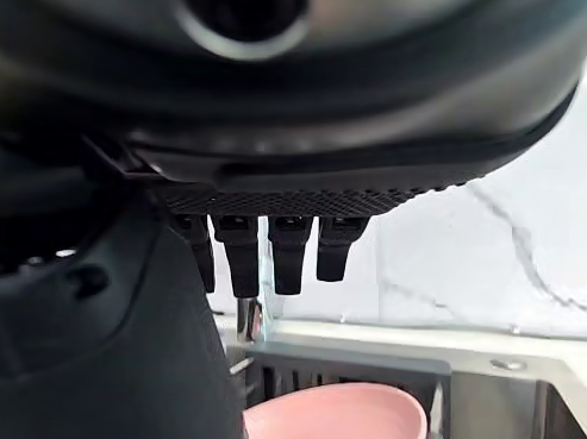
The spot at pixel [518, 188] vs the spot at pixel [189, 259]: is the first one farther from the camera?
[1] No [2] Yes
[2]
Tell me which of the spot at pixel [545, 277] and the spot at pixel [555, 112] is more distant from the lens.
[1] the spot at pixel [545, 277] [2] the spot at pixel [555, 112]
[1]
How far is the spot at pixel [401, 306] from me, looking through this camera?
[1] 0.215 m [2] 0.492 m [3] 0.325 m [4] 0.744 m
[2]
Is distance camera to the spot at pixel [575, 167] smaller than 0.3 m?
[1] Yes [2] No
[2]
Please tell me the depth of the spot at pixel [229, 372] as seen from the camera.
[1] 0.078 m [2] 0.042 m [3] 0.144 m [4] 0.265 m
[1]
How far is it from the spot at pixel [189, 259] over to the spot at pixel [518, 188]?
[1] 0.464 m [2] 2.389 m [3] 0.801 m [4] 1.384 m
[1]
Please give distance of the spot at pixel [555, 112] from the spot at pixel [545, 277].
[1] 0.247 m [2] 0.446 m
[2]
